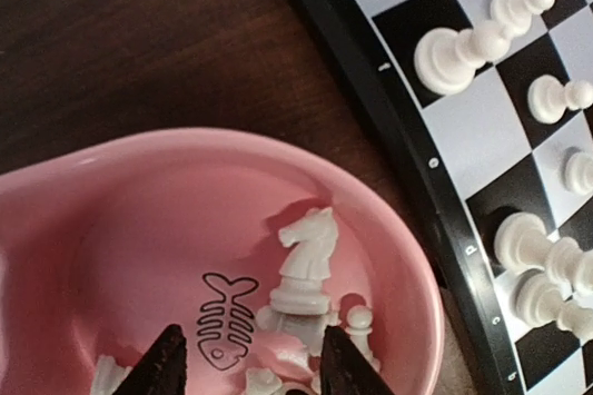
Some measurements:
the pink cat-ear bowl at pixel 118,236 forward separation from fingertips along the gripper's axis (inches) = 1
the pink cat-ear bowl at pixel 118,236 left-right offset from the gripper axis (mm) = left by 44
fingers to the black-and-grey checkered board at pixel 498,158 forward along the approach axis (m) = 0.03
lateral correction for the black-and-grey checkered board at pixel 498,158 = right
